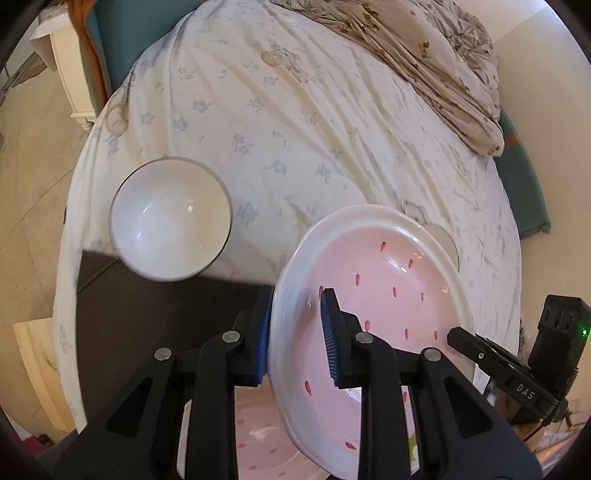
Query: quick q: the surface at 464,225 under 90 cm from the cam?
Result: yes
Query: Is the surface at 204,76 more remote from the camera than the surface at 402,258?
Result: yes
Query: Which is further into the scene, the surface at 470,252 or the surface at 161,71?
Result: That would be the surface at 470,252.
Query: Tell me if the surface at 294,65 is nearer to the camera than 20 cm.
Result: no
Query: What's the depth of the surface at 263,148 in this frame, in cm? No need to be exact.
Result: The camera is 29 cm from the surface at 263,148.
